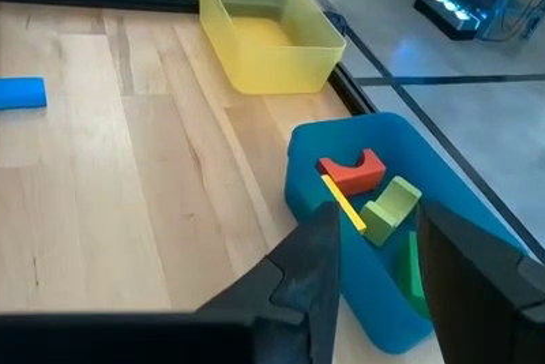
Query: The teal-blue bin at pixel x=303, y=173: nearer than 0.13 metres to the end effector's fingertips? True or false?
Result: false
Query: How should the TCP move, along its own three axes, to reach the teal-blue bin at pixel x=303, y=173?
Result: left 0.033 metres; down 0.087 metres; forward 0.231 metres
